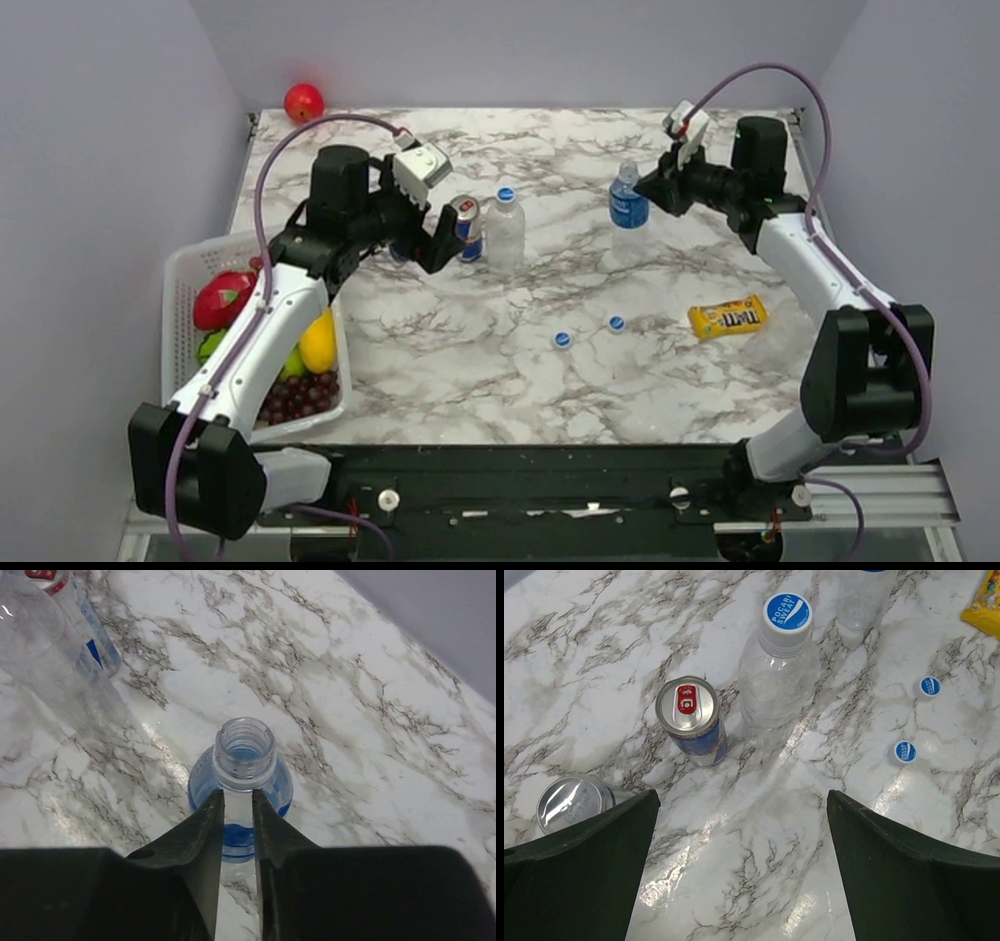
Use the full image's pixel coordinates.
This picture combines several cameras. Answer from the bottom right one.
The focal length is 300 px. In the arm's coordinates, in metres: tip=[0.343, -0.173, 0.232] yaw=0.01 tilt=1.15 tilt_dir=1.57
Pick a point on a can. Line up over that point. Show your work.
Can: at (690, 720)
Going straight down, the gripper lands at: (746, 824)
Offset right in the image ≈ -0.042 m
Offset up in the image ≈ 0.071 m
Image right, in the arm's axes = (cos(yaw), sin(yaw)) = (cos(0.01), sin(0.01)) = (1.000, 0.010)
Image up, in the arm's axes = (-sin(yaw), cos(yaw)) = (-0.010, 1.000)
Move = offset right × image right + offset up × image up = -0.042 × (1.000, 0.010) + 0.071 × (-0.010, 1.000) = (-0.043, 0.071) m
Target = tip + move = (0.343, -0.173) + (-0.043, 0.071) = (0.300, -0.102) m
Distance to move = √((-0.043)² + 0.071²) = 0.083 m
Lined up before moving (within 0.02 m)? 0.083 ≥ 0.02, so no
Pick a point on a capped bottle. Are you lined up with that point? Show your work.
Capped bottle: at (779, 671)
Going straight down, the gripper lands at: (746, 824)
Offset right in the image ≈ 0.024 m
Offset up in the image ≈ 0.087 m
Image right, in the arm's axes = (cos(yaw), sin(yaw)) = (cos(0.01), sin(0.01)) = (1.000, 0.010)
Image up, in the arm's axes = (-sin(yaw), cos(yaw)) = (-0.010, 1.000)
Move = offset right × image right + offset up × image up = 0.024 × (1.000, 0.010) + 0.087 × (-0.010, 1.000) = (0.023, 0.087) m
Target = tip + move = (0.343, -0.173) + (0.023, 0.087) = (0.366, -0.086) m
Distance to move = √(0.023² + 0.087²) = 0.090 m
Lined up (within 0.02 m)? 0.090 ≥ 0.02, so no
